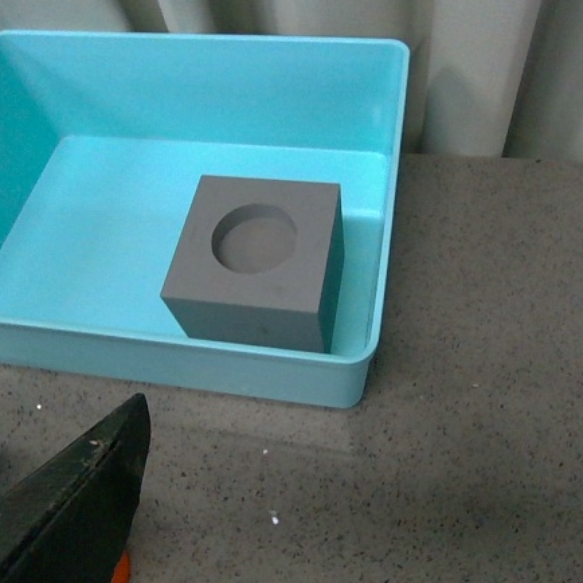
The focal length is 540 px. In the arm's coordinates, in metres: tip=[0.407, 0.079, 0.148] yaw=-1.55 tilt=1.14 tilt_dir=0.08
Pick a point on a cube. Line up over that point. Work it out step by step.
Cube: at (253, 278)
Going straight down, the gripper lands at: (374, 576)
Gap right in the image ≈ -0.058 m
Gap up in the image ≈ 0.135 m
Image right, in the arm's axes = (cos(yaw), sin(yaw)) = (cos(-1.55), sin(-1.55)) = (0.021, -1.000)
Image up, in the arm's axes = (-sin(yaw), cos(yaw)) = (1.000, 0.021)
Move = gap right × image right + gap up × image up = -0.058 × (0.021, -1.000) + 0.135 × (1.000, 0.021) = (0.134, 0.061) m
Target = tip + move = (0.407, 0.079) + (0.134, 0.061) = (0.541, 0.140) m
Length of the move = √(0.134² + 0.061²) = 0.147 m
Lined up to begin with (within 0.02 m)? 0.147 ≥ 0.02, so no
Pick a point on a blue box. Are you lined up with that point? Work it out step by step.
Blue box: at (38, 198)
Going straight down, the gripper lands at: (374, 576)
Gap right in the image ≈ -0.267 m
Gap up in the image ≈ 0.278 m
Image right, in the arm's axes = (cos(yaw), sin(yaw)) = (cos(-1.55), sin(-1.55)) = (0.021, -1.000)
Image up, in the arm's axes = (-sin(yaw), cos(yaw)) = (1.000, 0.021)
Move = gap right × image right + gap up × image up = -0.267 × (0.021, -1.000) + 0.278 × (1.000, 0.021) = (0.272, 0.273) m
Target = tip + move = (0.407, 0.079) + (0.272, 0.273) = (0.679, 0.352) m
Length of the move = √(0.272² + 0.273²) = 0.385 m
Lined up (within 0.02 m)? 0.385 ≥ 0.02, so no
